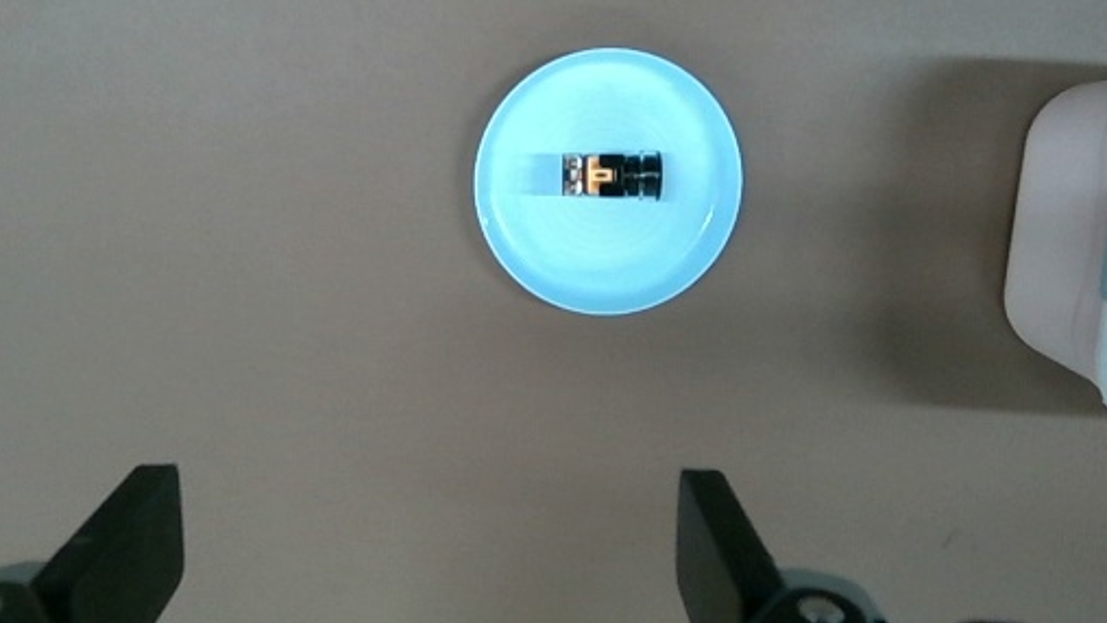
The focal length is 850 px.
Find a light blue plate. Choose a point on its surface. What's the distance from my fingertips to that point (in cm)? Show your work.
Where the fingertips would meet: at (429, 515), depth ≈ 16.4 cm
Light blue plate: at (589, 253), depth ≈ 60.6 cm
Ahead = object depth - fingertip depth = 60.6 - 16.4 = 44.2 cm
Right of the fingertips ≈ 8.7 cm
Down from the fingertips ≈ -2.1 cm
Straight-line distance = sqrt(ahead^2 + right^2 + down^2) = sqrt(44.2^2 + 8.7^2 + (-2.1)^2) = 45.1 cm
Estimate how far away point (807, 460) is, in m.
0.632
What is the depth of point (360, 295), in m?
0.612
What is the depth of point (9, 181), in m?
0.599
